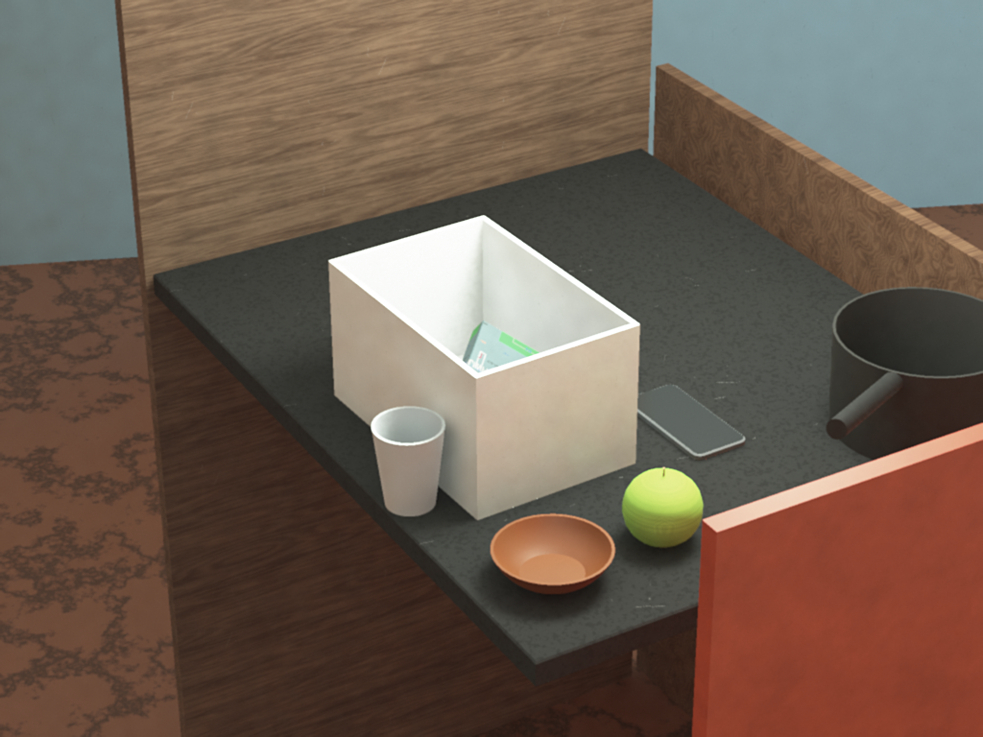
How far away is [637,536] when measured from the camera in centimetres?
236.7

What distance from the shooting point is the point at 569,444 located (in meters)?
2.455

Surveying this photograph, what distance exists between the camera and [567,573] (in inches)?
92.11

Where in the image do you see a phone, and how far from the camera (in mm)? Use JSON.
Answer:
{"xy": [687, 422], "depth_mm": 2577}

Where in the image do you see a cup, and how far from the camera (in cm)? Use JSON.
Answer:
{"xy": [409, 458], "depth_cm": 238.9}

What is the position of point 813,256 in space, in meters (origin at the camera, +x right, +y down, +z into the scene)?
(0.407, -0.141, 2.979)

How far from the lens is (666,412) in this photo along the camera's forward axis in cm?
259.7

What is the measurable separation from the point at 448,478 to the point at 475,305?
0.998 feet

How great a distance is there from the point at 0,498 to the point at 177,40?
1.553 metres

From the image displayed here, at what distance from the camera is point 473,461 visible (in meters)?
2.399

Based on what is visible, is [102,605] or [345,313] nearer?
[345,313]

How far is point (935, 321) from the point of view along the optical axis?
263.3cm

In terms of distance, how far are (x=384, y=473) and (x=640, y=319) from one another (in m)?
0.505

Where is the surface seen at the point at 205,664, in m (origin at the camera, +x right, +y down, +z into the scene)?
(-0.390, 0.404, 3.219)

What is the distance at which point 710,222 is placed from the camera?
3017 mm

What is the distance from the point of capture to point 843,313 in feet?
8.466

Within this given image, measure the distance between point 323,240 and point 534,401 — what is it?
26.01 inches

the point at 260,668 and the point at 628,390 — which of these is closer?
the point at 628,390

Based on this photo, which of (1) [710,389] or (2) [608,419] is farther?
(1) [710,389]
